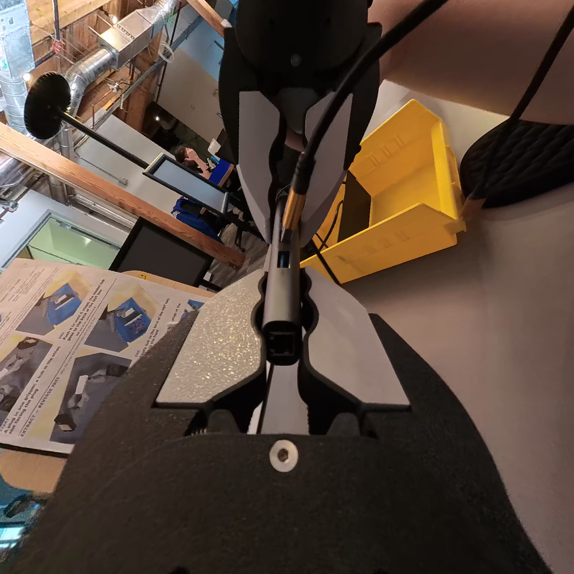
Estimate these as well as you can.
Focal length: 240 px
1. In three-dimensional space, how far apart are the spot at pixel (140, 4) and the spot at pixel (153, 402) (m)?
roughly 7.109 meters
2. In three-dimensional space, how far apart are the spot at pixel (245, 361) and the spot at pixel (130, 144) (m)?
roughly 6.430 meters
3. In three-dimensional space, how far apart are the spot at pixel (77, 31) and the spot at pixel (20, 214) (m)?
roughly 2.901 meters
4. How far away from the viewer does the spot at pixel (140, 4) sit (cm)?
roughly 430.3 centimeters
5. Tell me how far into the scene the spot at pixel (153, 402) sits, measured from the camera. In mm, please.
roughly 62 millimeters
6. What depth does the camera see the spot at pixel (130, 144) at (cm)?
roughly 486.4 centimeters
